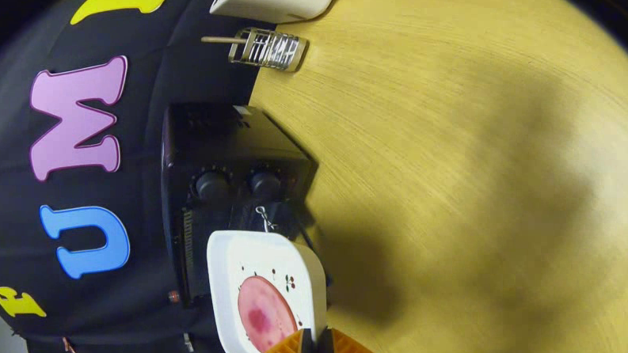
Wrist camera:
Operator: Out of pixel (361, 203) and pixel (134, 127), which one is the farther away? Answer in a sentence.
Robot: Of pixel (361, 203) and pixel (134, 127), the more remote from the camera is pixel (134, 127).
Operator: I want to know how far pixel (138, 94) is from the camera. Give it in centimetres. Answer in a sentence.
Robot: Pixel (138, 94) has a depth from the camera of 53.6cm.
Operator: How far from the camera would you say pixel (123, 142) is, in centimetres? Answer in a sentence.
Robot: Looking through the camera, pixel (123, 142) is about 56.1cm away.
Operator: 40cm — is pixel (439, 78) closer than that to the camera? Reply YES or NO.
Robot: YES
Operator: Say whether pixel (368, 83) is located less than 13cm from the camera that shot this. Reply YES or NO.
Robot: NO
